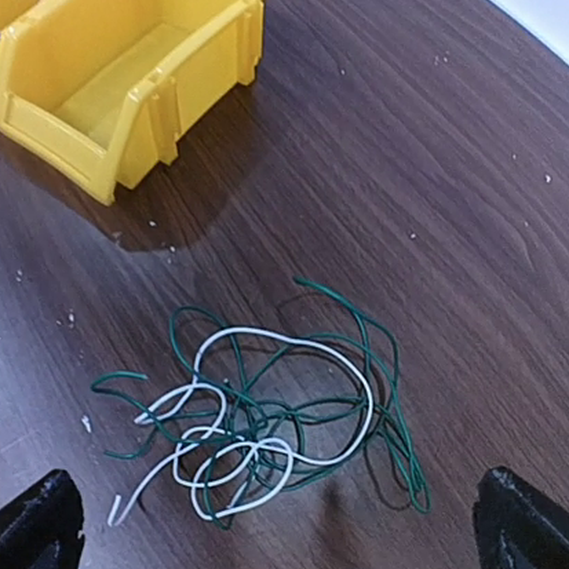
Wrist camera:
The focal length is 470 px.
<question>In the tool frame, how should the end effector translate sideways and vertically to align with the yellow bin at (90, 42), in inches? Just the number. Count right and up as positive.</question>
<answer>(-5.4, 4.3)</answer>
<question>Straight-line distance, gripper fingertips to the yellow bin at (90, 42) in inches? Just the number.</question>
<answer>12.9</answer>
